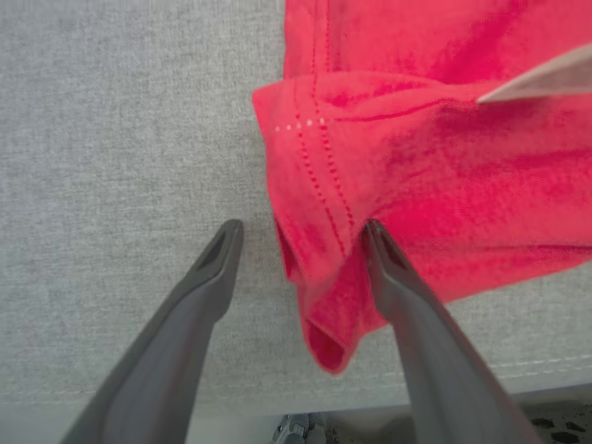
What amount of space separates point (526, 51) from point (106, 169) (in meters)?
0.161

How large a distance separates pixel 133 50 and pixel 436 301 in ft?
0.444

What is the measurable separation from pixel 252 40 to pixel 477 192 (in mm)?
98

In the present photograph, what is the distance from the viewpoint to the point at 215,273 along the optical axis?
0.080 m

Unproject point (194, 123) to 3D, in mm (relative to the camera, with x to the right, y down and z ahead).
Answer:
(-37, -36, 109)

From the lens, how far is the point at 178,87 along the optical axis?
110 mm

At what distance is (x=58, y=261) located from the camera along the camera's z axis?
0.355 ft

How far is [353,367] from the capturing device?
11.1 centimetres

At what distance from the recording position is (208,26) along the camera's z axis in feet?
0.362

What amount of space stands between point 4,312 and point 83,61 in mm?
101

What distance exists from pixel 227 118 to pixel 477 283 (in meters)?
0.107

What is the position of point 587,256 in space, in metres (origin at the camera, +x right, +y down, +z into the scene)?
(0.105, 0.013, 0.105)

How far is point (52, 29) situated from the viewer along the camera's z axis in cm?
11.4

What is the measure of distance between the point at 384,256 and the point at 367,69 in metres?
0.066

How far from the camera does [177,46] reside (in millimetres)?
110

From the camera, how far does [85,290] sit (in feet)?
0.355

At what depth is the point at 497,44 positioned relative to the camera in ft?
0.342

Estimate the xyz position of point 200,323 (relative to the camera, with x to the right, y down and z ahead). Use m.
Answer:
(-0.023, 0.025, 0.073)
